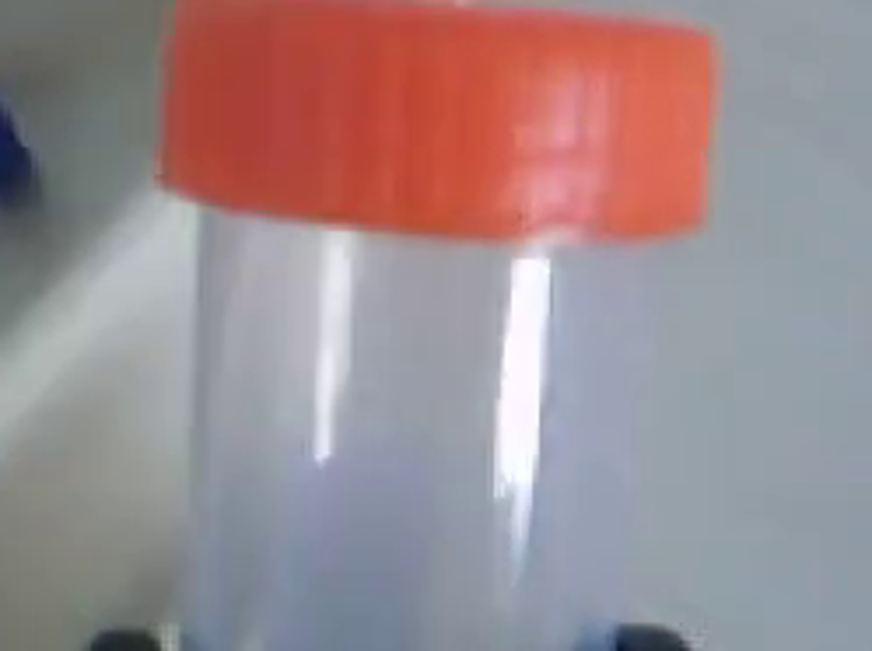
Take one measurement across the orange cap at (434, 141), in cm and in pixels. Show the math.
Real size: about 1.1 cm
Edges: (428, 232), (445, 1)
Size in the image = sqrt((445 - 428)^2 + (232 - 1)^2) = 232 px
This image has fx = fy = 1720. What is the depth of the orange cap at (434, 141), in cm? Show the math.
Distance from the camera = focal length * real size / size in the image = 1720 * 1.1 / 232 = 8.2 cm
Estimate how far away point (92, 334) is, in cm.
27.5
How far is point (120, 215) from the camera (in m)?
0.441
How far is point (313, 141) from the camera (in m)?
0.084
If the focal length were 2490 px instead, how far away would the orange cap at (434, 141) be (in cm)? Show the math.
Distance from the camera = focal length * real size / size in the image = 2490 * 1.1 / 232 = 11.8 cm
